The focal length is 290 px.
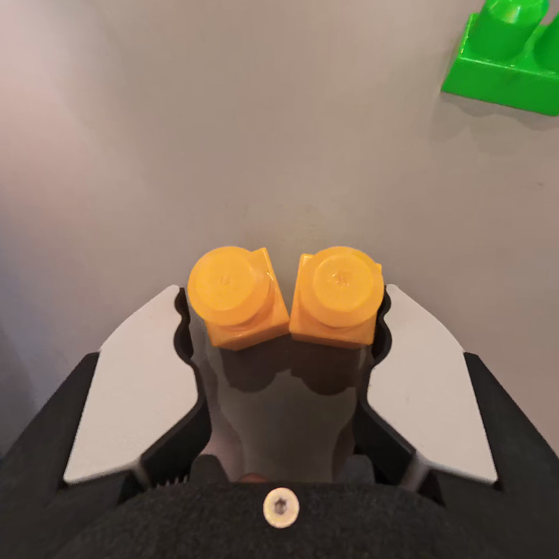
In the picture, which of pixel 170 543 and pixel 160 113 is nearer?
pixel 170 543

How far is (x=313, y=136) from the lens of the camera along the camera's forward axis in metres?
0.175

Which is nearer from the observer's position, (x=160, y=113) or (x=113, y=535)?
(x=113, y=535)

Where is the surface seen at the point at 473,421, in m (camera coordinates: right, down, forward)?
(0.045, 0.033, 0.064)

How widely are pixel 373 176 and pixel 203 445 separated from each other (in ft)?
0.503

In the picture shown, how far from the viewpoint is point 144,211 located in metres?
0.171

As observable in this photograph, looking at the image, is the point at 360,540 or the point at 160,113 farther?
the point at 160,113

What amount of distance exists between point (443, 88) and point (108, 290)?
0.715ft

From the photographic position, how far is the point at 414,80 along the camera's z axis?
0.180 m

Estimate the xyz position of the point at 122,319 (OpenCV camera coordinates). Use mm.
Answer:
(-83, 22, 154)

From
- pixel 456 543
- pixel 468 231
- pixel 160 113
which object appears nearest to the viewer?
pixel 456 543

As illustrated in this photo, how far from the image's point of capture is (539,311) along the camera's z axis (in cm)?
13.7

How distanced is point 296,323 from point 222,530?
0.069 meters

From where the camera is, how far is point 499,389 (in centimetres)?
7.1

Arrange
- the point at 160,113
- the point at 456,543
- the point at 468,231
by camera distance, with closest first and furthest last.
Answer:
the point at 456,543 < the point at 468,231 < the point at 160,113

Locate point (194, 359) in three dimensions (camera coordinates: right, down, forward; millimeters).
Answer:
(-43, 41, 145)

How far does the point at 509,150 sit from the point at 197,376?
19.5cm

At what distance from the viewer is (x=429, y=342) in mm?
88

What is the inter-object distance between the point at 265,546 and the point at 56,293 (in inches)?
6.77

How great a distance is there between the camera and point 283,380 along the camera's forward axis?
13.8 centimetres

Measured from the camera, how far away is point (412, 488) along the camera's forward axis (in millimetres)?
59

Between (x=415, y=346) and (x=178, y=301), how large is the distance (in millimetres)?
85

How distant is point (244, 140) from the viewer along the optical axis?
0.179 metres
